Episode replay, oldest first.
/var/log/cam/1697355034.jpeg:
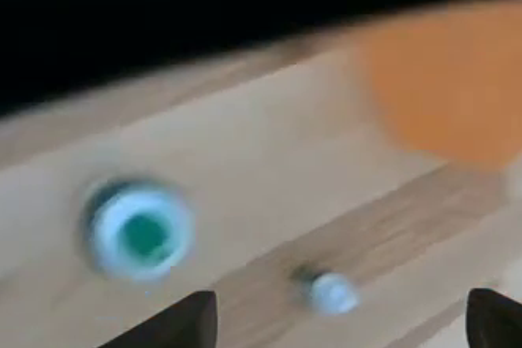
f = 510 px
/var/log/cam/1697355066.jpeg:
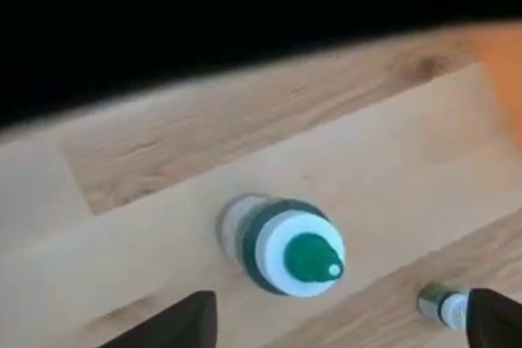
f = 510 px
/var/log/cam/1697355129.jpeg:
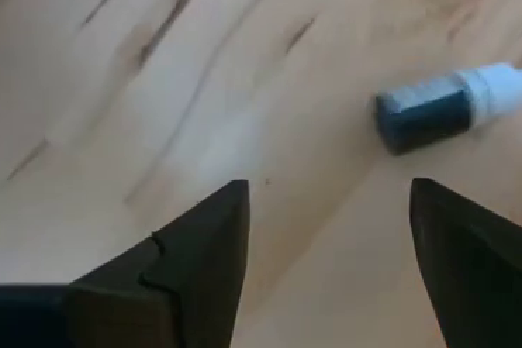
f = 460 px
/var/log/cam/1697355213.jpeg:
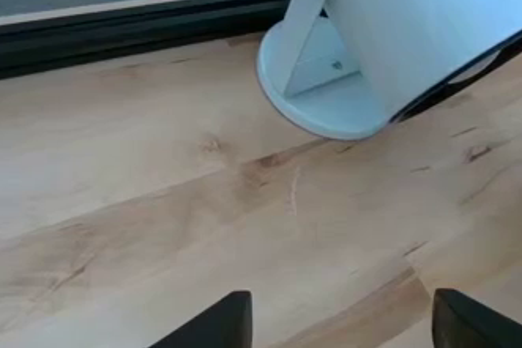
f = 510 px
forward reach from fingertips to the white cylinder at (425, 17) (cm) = 15.3
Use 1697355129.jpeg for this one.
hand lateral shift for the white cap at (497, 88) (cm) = 5.0 right
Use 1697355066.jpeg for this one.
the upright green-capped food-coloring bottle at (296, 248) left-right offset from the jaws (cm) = 1.2 left
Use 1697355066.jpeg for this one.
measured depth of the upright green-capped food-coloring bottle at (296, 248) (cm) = 15.5
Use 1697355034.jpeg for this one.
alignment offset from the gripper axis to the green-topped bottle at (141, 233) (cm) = 5.6 left, 0.3 up
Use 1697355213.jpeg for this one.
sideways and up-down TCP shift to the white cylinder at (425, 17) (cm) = 4.6 right, 6.6 up
